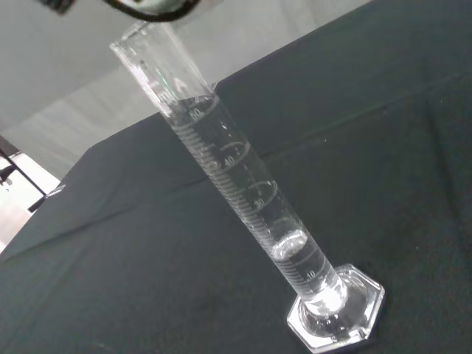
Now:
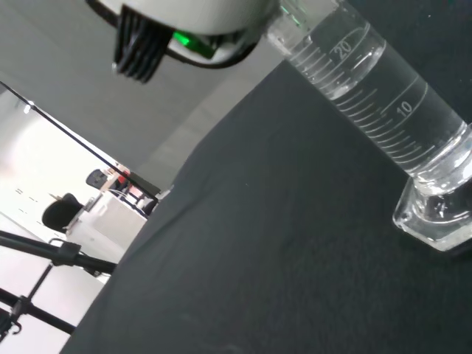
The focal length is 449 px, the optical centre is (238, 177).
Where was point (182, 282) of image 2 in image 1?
[91, 309]
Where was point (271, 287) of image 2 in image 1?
[187, 343]
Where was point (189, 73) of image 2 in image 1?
[85, 50]
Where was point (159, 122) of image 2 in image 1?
[40, 90]
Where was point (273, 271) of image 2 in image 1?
[188, 328]
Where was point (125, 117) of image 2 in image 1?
[1, 77]
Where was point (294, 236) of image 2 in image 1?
[207, 301]
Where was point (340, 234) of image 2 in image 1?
[246, 314]
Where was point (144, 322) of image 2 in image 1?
[47, 339]
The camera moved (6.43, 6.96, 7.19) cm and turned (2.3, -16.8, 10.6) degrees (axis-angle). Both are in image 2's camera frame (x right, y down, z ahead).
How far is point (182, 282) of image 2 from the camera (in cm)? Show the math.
Same point in image 1: (91, 309)
Lens distortion: small
With the camera's turn undone = (91, 309) rotated by (-2.3, 16.8, -10.6) degrees = (253, 335)
Shift in x = 253 - 182 = 71 px
Pixels from centre = 253 - 238 = 15 px
Depth = (focal length * move right - pixels from centre * move ahead) / shift = (449 * 6.43 - 15 * 7.19) / 71 = (2887.07 - 107.85) / 71 = 2779.22 / 71 = 39.1 cm
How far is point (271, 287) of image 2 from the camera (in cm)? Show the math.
Same point in image 1: (187, 343)
Lens distortion: small
With the camera's turn undone = (187, 343) rotated by (-2.3, 16.8, -10.6) degrees = (354, 362)
Shift in x = 354 - 271 = 83 px
Pixels from centre = 354 - 238 = 116 px
Depth = (focal length * move right - pixels from centre * move ahead) / shift = (449 * 6.43 - 116 * 7.19) / 83 = (2887.07 - 834.04) / 83 = 2053.03 / 83 = 24.7 cm
